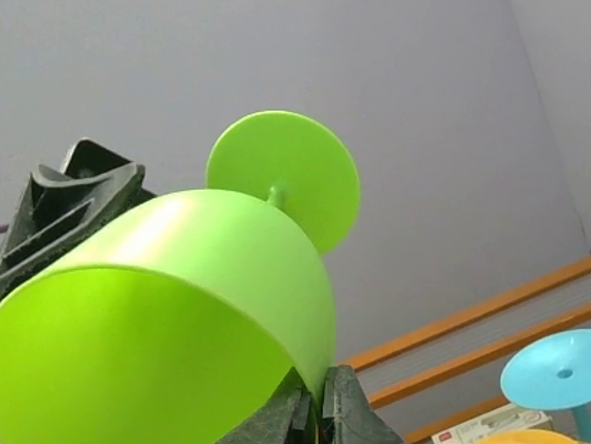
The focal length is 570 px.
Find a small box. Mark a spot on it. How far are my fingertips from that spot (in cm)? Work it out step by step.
Where the fingertips would meet: pixel (334, 370), depth ~ 14.9 cm
Small box: pixel (505, 418), depth ~ 56.2 cm
Ahead = object depth - fingertip depth = 56.2 - 14.9 = 41.3 cm
Right of the fingertips ~ 16.2 cm
Down from the fingertips ~ 9.5 cm
Straight-line distance = sqrt(ahead**2 + right**2 + down**2) = sqrt(41.3**2 + 16.2**2 + 9.5**2) = 45.4 cm
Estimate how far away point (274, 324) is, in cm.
12.3
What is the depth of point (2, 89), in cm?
59.4
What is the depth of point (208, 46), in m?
0.65
